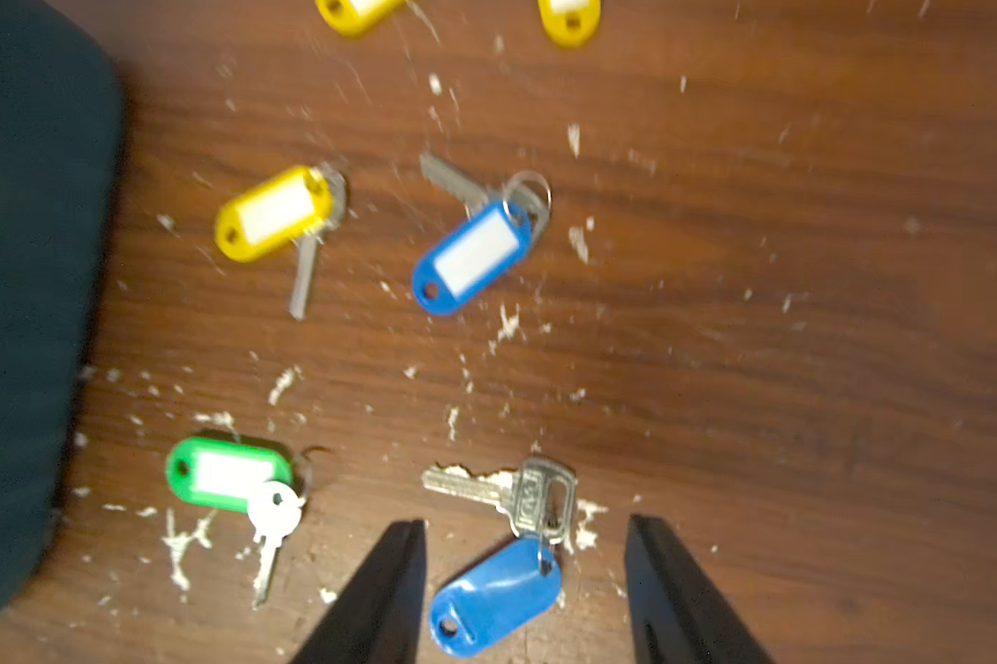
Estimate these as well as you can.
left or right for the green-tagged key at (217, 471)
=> left
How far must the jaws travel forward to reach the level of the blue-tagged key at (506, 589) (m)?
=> 0.035 meters in the pointing direction.
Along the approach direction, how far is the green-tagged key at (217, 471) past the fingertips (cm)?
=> Around 6.2 centimeters to go.
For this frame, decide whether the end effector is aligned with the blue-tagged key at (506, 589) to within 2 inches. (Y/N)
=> N
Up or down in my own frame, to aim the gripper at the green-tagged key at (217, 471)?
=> Move down.
